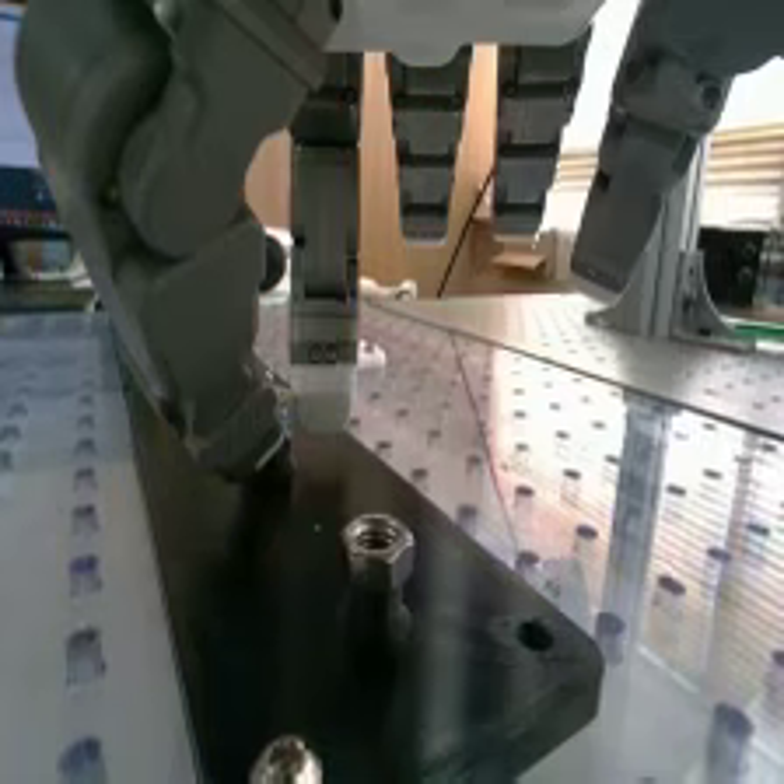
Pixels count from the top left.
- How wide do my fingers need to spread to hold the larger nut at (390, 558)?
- Approximately 1.1cm.
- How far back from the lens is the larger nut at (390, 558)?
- Approximately 8.4cm.
